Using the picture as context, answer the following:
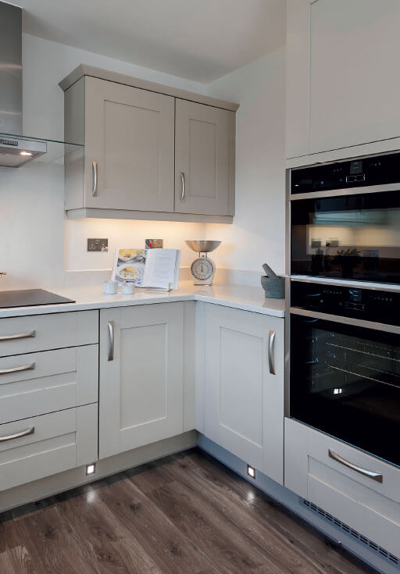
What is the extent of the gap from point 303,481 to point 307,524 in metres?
0.22

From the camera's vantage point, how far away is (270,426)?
1.96 meters

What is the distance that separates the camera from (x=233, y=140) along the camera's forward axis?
2.89m

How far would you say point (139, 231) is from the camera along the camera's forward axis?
284cm

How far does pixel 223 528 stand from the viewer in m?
1.85

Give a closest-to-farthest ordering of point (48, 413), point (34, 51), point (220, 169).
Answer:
point (48, 413) < point (34, 51) < point (220, 169)

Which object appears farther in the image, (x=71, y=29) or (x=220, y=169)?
(x=220, y=169)

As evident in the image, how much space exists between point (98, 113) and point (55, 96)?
0.37 metres

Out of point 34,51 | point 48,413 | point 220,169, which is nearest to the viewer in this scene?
point 48,413

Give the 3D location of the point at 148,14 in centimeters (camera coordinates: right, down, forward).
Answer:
(-26, -135, 214)

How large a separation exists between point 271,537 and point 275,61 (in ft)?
8.17

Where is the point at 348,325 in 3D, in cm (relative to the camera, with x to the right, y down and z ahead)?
(55, 14, 160)

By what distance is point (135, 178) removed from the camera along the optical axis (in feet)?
8.09

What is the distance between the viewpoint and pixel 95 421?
6.93 ft

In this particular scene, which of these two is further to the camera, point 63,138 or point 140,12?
point 63,138

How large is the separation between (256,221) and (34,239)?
1.33 m

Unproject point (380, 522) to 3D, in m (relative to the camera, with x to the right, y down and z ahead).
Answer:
(0.62, 0.82, 1.51)

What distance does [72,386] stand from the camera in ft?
6.65

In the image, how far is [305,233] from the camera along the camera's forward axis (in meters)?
1.74

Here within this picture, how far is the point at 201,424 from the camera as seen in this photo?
2.42m

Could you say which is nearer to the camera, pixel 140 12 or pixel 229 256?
pixel 140 12

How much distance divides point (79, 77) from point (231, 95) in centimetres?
106

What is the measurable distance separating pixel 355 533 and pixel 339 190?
1.30 m
